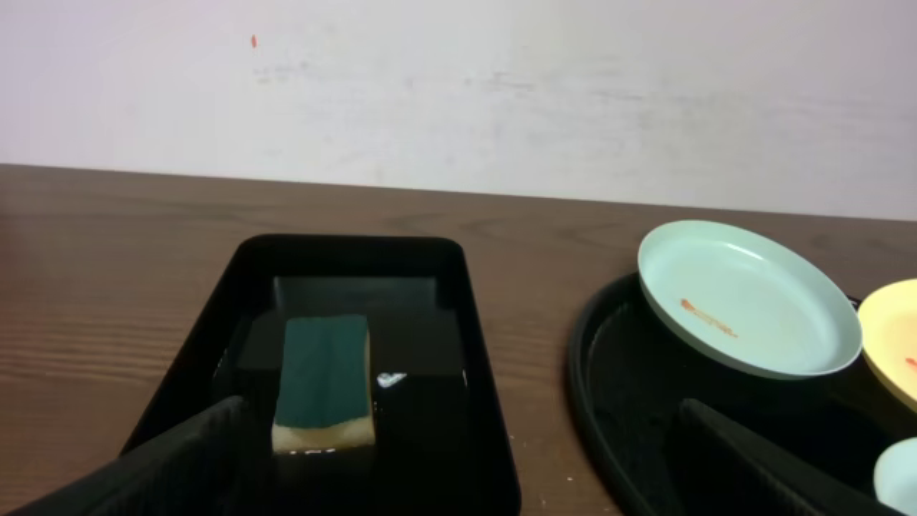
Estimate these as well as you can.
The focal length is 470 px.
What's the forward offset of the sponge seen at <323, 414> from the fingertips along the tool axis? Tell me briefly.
About 13.0 cm, forward only.
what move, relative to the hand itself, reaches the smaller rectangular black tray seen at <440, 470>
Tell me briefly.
1.2 cm to the left, 15.5 cm down and 11.6 cm forward.
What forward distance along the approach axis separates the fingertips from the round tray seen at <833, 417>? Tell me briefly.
Approx. 17.1 cm.
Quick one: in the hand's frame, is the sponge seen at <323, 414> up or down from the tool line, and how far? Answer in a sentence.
The up/down move of the end effector in its own frame that lines it up with the sponge seen at <323, 414> is 12.6 cm down.
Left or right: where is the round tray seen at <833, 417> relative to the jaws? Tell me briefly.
Should be right.
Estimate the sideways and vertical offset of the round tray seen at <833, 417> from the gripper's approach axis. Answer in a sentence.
Move the gripper 26.1 cm to the right and 17.0 cm down.
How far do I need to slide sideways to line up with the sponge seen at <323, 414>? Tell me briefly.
Roughly 8.0 cm to the left.
